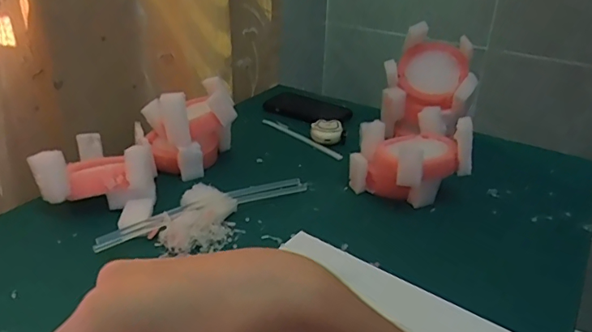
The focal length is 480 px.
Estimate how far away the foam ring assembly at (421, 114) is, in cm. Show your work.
Edge pixels: (466, 36), (408, 202)
Actual size: about 24.6 cm
Apparent size = sqrt((466 - 408)^2 + (202 - 36)^2) = 176 px
Depth = focal length * actual size / apparent size = 480 * 24.6 / 176 = 67.1 cm
